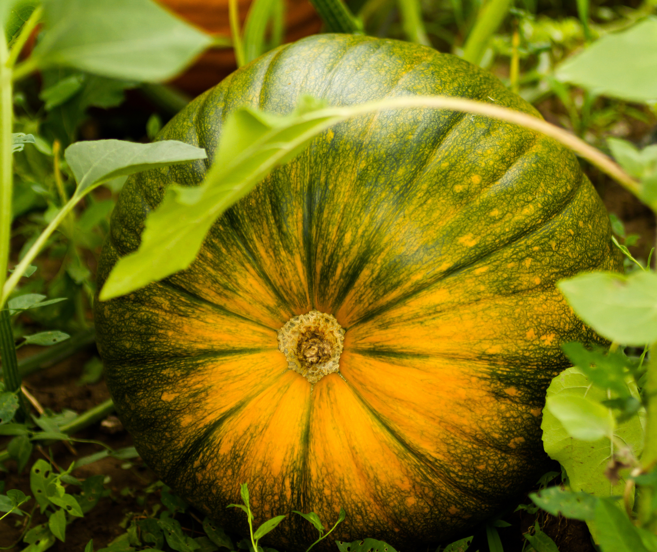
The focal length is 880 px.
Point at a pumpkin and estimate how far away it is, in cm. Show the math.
Location: (359, 306)
Endpoints: (213, 514), (504, 89)
Size in the image = √((504 - 213)² + (514 - 89)²) = 515 px
Real size ≈ 32.3 cm
Distance = focal length · real size / size in the image = 880 · 32.3 / 515 = 55.2 cm
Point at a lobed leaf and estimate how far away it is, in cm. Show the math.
Location: (123, 159)
Endpoints: (69, 166), (203, 149)
Size in the image = √((203 - 69)² + (166 - 149)²) = 135 px
Real size ≈ 7.5 cm
Distance = focal length · real size / size in the image = 880 · 7.5 / 135 = 48.9 cm
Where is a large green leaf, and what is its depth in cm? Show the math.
Location: (214, 193)
Endpoints: (102, 299), (310, 98)
Size in the image = √((310 - 102)² + (299 - 98)²) = 289 px
Real size ≈ 13.3 cm
Distance = focal length · real size / size in the image = 880 · 13.3 / 289 = 40.5 cm
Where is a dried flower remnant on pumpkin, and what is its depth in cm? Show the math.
Location: (312, 344)
Endpoints: (306, 313), (318, 380)
Size in the image = √((318 - 306)² + (380 - 313)²) = 68 px
Real size ≈ 4.3 cm
Distance = focal length · real size / size in the image = 880 · 4.3 / 68 = 55.6 cm
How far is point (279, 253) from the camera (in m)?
0.554
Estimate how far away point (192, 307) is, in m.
0.559
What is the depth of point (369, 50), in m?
0.596
